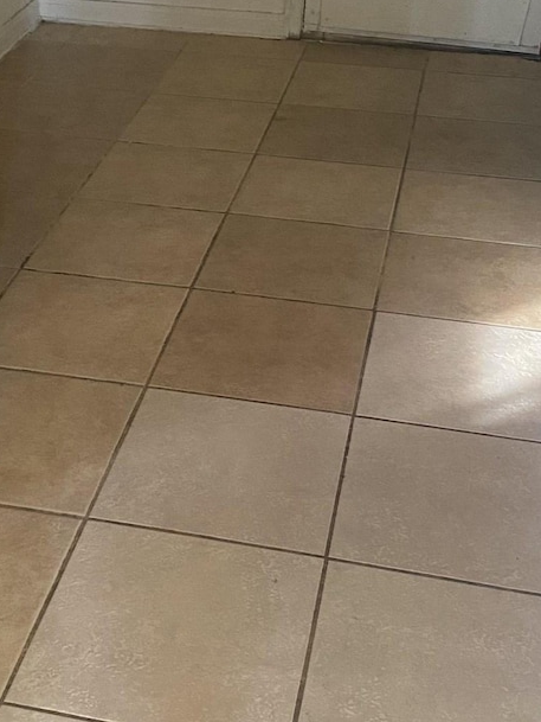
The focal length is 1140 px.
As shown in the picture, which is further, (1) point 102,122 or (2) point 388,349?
(1) point 102,122

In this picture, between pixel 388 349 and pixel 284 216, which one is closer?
pixel 388 349

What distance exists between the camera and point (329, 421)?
2111 mm

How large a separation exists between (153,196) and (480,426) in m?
1.17

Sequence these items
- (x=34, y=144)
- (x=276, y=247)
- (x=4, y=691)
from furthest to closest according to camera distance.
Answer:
(x=34, y=144), (x=276, y=247), (x=4, y=691)

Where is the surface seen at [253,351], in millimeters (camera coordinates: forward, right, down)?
(2306, -35, -19)

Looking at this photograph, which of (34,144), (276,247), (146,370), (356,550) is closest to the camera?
(356,550)

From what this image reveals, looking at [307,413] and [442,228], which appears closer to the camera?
[307,413]

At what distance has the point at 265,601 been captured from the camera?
172cm

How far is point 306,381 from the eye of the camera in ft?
7.29

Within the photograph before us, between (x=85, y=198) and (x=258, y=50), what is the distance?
49.2 inches

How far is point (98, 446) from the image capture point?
201 centimetres

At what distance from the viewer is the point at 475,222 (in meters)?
2.83

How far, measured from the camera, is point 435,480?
1980 mm

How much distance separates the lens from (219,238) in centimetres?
272

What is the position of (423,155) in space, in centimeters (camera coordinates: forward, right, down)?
(317, 41, -56)

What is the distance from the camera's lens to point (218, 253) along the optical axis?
2.66 metres

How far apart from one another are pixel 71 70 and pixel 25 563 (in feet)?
7.58

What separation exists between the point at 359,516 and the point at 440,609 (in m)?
0.23

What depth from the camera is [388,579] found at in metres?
1.77

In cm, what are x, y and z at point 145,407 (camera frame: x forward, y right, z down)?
(212, -24, 9)

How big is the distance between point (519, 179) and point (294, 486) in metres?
1.43

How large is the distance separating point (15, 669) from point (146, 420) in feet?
2.01
